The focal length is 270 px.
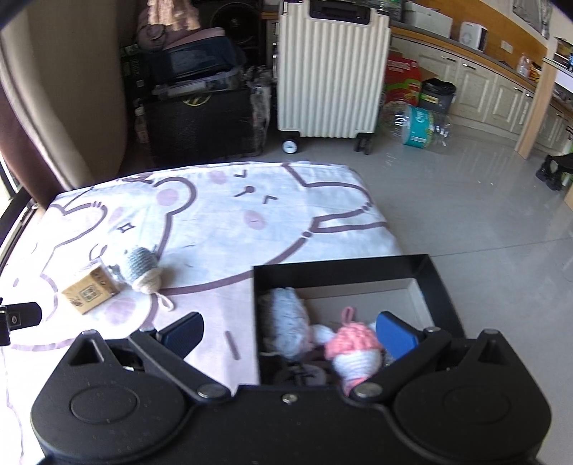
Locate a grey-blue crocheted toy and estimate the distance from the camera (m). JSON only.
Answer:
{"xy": [142, 268], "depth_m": 0.283}

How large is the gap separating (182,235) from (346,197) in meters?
0.28

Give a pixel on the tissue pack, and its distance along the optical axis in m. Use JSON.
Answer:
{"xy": [90, 290], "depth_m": 0.267}

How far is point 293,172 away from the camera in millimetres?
486

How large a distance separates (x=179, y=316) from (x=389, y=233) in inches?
13.03

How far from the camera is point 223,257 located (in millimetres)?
352

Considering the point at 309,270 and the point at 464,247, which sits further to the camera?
the point at 464,247

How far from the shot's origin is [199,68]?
0.70 meters

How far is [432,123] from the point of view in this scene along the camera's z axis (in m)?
0.88

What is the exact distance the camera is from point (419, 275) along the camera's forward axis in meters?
0.30

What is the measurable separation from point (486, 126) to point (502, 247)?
127.9cm

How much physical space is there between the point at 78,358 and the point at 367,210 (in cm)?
43.2

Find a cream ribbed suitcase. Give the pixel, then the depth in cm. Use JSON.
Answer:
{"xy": [330, 68], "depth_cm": 68.4}

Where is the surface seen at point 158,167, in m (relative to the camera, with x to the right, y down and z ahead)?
(-0.440, -0.267, 0.775)

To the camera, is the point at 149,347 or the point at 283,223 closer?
the point at 149,347

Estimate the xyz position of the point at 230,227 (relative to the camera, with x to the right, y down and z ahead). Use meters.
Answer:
(-0.091, -0.031, 0.391)

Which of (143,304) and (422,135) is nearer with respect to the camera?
(143,304)

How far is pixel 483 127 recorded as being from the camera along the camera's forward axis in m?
1.33

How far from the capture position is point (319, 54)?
2.128 ft

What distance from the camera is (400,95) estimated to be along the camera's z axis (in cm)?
100.6

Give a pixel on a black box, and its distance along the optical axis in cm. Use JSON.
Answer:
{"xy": [340, 274], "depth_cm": 28.4}
